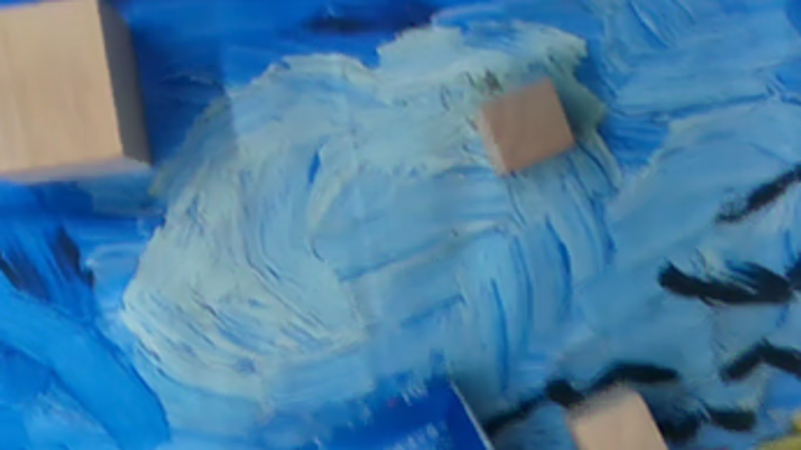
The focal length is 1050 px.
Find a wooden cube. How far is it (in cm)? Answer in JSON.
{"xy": [525, 121], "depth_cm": 42.5}
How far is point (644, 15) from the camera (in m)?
0.444
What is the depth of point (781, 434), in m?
0.463
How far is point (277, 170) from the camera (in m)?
0.456
